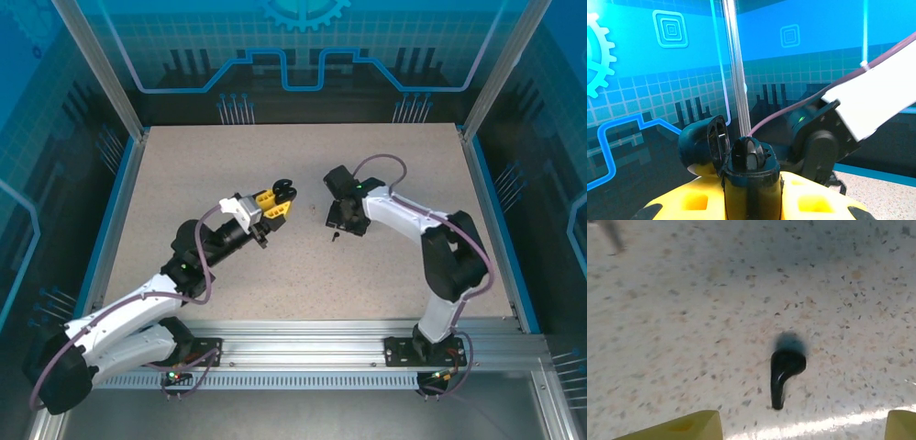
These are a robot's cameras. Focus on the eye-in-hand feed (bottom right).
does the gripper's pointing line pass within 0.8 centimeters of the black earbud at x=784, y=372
No.
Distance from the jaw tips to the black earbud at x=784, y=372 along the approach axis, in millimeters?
In the pointing direction, the distance still to close between the jaws and the black earbud at x=784, y=372 is 47 millimeters.
